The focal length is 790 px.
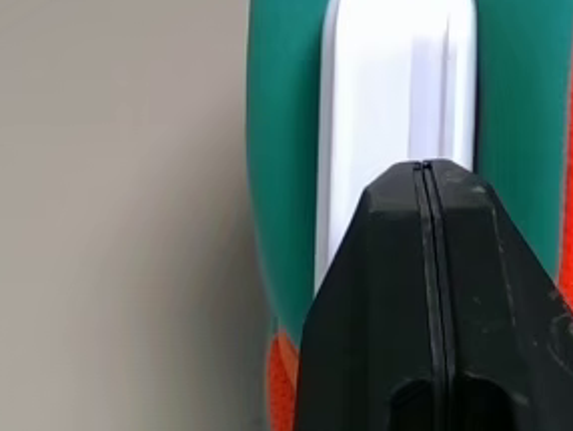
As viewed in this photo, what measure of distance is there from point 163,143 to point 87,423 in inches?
6.72

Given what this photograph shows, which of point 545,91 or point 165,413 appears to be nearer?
point 545,91

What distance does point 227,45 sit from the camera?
0.513 metres

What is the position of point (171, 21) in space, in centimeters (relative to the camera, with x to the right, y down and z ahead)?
(-7.5, -13.0, 52.9)

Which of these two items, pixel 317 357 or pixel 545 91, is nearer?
pixel 317 357

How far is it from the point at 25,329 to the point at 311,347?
0.915 ft

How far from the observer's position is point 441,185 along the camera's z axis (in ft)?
0.360

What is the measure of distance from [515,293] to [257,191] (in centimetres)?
9.5

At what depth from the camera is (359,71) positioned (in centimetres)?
15.0

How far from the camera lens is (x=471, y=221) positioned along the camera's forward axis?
10.1 centimetres

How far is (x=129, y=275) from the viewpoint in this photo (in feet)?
1.213

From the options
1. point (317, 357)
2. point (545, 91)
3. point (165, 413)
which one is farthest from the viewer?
point (165, 413)

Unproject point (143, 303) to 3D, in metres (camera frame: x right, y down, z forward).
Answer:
(-0.061, 0.038, 0.359)

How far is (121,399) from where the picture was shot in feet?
1.061

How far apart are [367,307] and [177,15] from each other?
0.476 metres

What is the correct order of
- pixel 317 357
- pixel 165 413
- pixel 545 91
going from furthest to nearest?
1. pixel 165 413
2. pixel 545 91
3. pixel 317 357

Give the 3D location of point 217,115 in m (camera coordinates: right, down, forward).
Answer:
(-0.038, -0.058, 0.459)

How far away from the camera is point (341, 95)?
5.93 inches

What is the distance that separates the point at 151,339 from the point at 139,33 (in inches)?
9.62

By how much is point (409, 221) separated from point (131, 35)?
442 millimetres

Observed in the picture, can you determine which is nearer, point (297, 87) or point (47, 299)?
point (297, 87)

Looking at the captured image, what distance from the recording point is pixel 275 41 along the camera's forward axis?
16.5cm

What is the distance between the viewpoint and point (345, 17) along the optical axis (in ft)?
0.489
